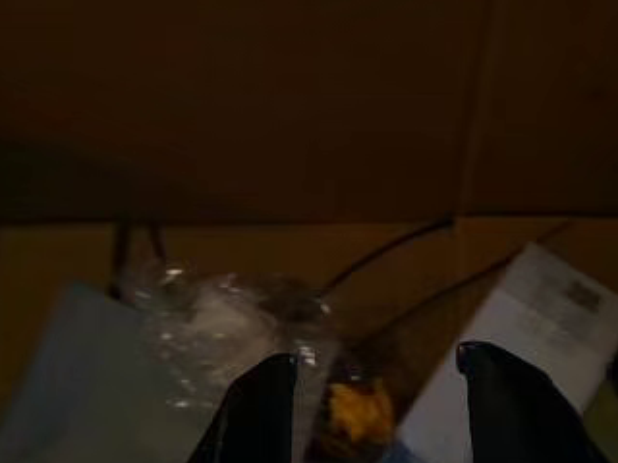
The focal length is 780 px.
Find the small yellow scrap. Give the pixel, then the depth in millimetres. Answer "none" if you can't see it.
<358, 413>, 279 mm
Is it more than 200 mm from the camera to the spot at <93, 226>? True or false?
True
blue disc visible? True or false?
False
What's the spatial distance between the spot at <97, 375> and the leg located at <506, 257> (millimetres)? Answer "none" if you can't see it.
none
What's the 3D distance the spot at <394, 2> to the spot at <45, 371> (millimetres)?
200
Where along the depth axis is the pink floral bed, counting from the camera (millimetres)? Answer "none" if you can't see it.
none
